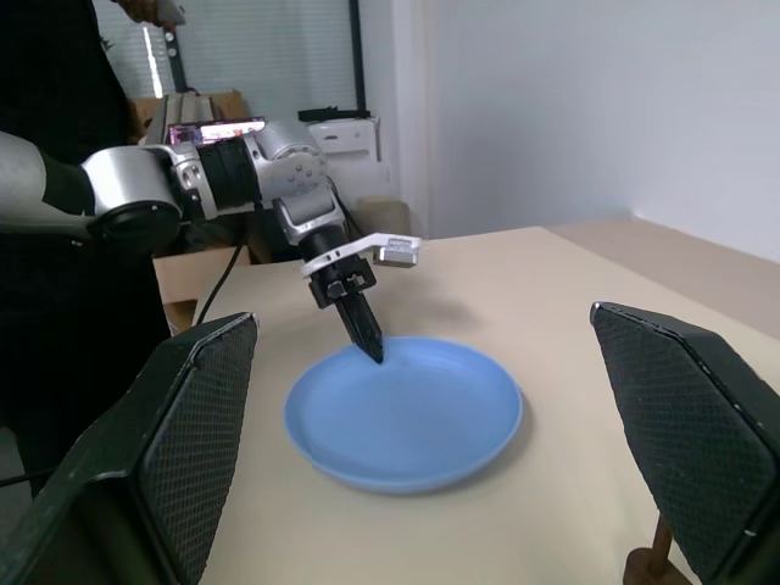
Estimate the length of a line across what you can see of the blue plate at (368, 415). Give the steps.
Real size: about 17.7 cm
Edges: (284, 415), (521, 415)
Size in pixels = 521 - 284 = 237 px
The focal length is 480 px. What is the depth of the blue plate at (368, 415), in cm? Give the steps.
Depth = focal length * real size / size in pixels = 480 * 17.7 / 237 = 35.8 cm
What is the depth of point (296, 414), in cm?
37.6
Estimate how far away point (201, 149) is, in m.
0.407
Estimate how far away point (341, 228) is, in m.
0.465
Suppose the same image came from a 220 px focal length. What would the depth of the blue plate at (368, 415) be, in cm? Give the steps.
Depth = focal length * real size / size in pixels = 220 * 17.7 / 237 = 16.4 cm
